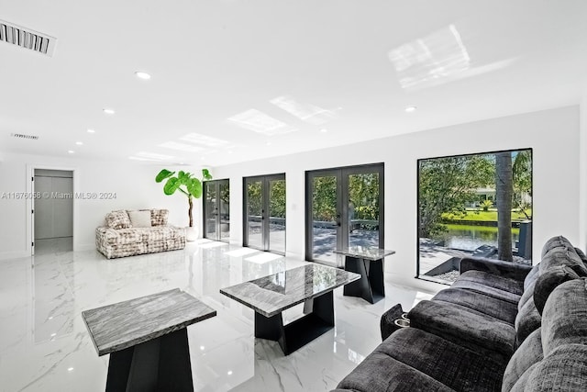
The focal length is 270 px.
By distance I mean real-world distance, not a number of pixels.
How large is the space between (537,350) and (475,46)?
71.6 inches

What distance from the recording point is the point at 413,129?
13.2 ft

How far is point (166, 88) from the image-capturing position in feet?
8.36

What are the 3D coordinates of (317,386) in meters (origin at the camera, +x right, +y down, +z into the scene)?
(0.18, 1.39, 2.01)

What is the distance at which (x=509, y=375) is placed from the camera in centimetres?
116

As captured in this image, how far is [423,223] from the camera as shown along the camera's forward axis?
4.24m

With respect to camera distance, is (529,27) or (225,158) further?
(225,158)

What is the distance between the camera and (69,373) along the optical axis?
7.11 ft

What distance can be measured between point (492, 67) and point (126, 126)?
4258mm

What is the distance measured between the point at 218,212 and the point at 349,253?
5.67 meters

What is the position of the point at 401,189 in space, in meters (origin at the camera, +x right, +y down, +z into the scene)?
(1.71, -0.10, 4.34)

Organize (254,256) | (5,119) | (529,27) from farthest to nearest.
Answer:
(254,256)
(5,119)
(529,27)

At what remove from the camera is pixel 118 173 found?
7645mm

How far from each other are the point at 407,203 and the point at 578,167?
6.20 feet

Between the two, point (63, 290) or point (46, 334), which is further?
point (63, 290)

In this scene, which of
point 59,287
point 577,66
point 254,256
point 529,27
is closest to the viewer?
point 529,27

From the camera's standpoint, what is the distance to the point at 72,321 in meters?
3.06

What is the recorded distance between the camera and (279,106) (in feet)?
9.88

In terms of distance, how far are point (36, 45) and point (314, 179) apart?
4534 mm

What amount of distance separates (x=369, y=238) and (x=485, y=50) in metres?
3.45

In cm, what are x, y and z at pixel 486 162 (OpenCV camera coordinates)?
(261, -45, 371)

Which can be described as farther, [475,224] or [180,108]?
[475,224]

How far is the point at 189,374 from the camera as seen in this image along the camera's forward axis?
1.72m
